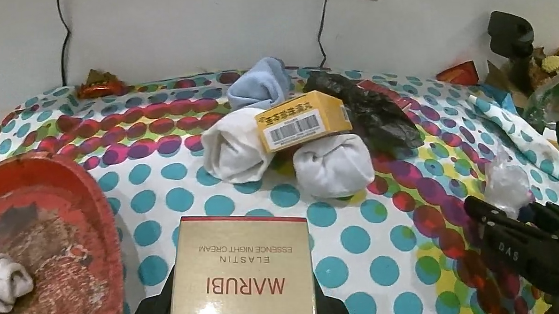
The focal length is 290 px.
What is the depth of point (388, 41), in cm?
32.5
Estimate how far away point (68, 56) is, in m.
0.325
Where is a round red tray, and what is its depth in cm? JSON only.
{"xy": [36, 208], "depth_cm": 24.0}
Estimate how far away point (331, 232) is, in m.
0.212
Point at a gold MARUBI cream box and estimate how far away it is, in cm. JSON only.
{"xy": [242, 292], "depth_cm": 8.0}
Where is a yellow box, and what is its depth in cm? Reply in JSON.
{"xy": [315, 114], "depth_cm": 17.8}
